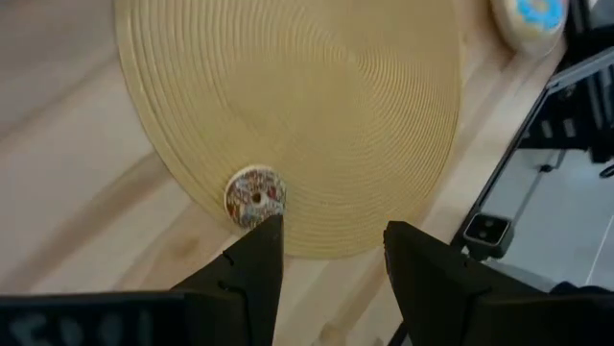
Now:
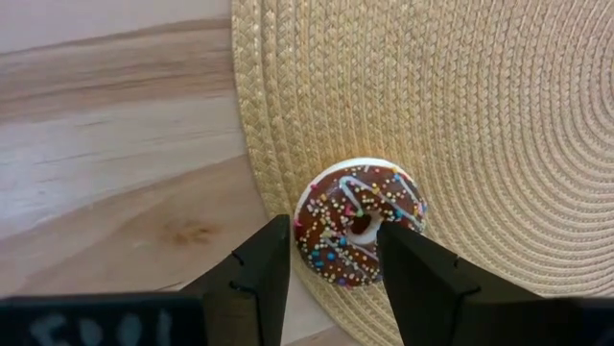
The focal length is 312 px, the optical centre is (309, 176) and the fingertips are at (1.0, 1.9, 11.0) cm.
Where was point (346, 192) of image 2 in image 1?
[241, 188]
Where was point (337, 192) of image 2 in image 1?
[237, 190]
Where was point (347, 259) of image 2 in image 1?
[258, 217]
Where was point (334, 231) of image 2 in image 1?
[244, 206]
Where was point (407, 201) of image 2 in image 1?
[268, 179]
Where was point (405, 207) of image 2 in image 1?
[269, 182]
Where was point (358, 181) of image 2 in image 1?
[243, 181]
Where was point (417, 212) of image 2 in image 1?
[275, 182]
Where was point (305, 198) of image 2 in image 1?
[227, 202]
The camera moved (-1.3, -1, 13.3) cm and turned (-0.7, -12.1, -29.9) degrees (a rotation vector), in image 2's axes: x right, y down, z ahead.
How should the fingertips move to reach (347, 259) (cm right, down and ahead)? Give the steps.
In image 1: (258, 217)
Lens distortion: small
With the camera's turn undone = (258, 217) rotated by (0.7, 12.1, 29.9) degrees = (309, 199)
Disparity in y = 199 - 259 = -60 px
Pixels from centre = 199 - 176 = 23 px
Depth = (focal length * move down - pixels from centre * move ahead) / disparity = (312 * (-1) - 23 * 13.3) / (-60) = (-312 - 305.9) / (-60) = -617.9 / (-60) = 10.3 cm
Right of the camera = (x - centre x) * depth / focal length = (347 - 309) * 10.3 / 312 = 1.3 cm
Down from the camera = (y - centre y) * depth / focal length = (259 - 176) * 10.3 / 312 = 2.7 cm
From the fingertips = (right, down, depth) - fingertips = (1.3, 2.7, 10.3) - (1.0, 1.9, 11.0) = (0.3, 0.8, -0.7) cm
If I closed now, would that point be between the fingertips? yes
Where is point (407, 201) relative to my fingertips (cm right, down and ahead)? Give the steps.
In image 1: (268, 179)
Lens distortion: small
With the camera's turn undone = (268, 179) rotated by (0.7, 12.1, 29.9) degrees = (336, 171)
Disparity in x = 336 - 407 = -71 px
Pixels from centre = 336 - 309 = 27 px
Depth = (focal length * move right - pixels from centre * move ahead) / disparity = (312 * (-1.3) - 27 * 13.3) / (-71) = (-405.6 - 359.1) / (-71) = -764.7 / (-71) = 10.8 cm
Right of the camera = (x - centre x) * depth / focal length = (407 - 309) * 10.8 / 312 = 3.4 cm
Down from the camera = (y - centre y) * depth / focal length = (201 - 176) * 10.8 / 312 = 0.9 cm
From the fingertips = (right, down, depth) - fingertips = (3.4, 0.9, 10.8) - (1.0, 1.9, 11.0) = (2.4, -1.0, -0.2) cm
If I closed now, would that point be between the fingertips? maybe
